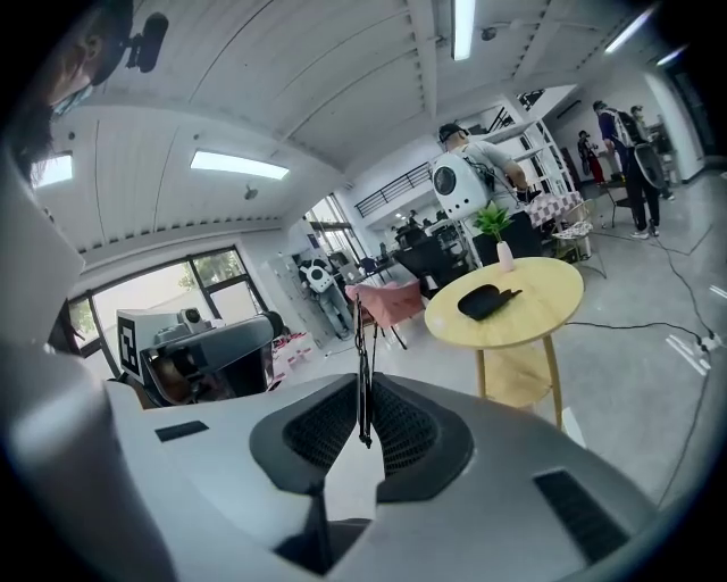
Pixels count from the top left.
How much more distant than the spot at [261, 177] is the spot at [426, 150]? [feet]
9.7 ft.
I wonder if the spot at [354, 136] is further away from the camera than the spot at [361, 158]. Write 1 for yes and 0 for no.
0
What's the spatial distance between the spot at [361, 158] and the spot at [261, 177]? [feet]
Looks like 6.3 ft.
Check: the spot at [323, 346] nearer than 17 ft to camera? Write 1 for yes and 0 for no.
1
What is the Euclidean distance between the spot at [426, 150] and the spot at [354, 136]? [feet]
Straight line: 14.9 ft.
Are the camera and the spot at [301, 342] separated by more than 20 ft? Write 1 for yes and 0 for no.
0
